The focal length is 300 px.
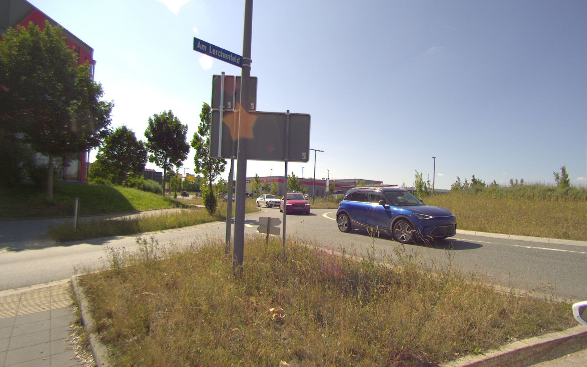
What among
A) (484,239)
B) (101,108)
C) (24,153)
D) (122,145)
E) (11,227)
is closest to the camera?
(484,239)

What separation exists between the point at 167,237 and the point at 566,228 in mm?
13021

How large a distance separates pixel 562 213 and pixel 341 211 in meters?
8.71

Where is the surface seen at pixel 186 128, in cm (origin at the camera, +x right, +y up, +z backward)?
(-1025, 514, -2808)

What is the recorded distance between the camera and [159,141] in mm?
26117

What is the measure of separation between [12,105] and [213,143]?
1532 centimetres

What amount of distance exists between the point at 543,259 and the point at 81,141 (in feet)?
60.7

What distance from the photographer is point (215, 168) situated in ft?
58.6

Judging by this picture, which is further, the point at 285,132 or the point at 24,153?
the point at 24,153

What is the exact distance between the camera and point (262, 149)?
18.8 ft

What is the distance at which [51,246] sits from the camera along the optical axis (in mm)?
7516

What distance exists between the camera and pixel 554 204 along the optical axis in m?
13.2

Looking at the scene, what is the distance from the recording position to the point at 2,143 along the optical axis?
50.0ft

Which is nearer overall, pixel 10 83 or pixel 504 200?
pixel 10 83

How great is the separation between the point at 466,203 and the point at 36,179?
77.0ft

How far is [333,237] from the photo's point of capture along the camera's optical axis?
30.1 feet

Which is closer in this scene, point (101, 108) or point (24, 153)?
point (101, 108)

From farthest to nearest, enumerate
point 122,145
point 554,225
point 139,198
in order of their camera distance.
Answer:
point 122,145
point 139,198
point 554,225

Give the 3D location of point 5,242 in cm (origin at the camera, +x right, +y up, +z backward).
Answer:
(-744, -141, -773)

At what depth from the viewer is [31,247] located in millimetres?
7323

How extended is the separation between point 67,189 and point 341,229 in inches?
637

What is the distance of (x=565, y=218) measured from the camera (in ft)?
37.6

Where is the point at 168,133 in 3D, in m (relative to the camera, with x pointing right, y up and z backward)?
(-11.12, 4.35, -26.30)
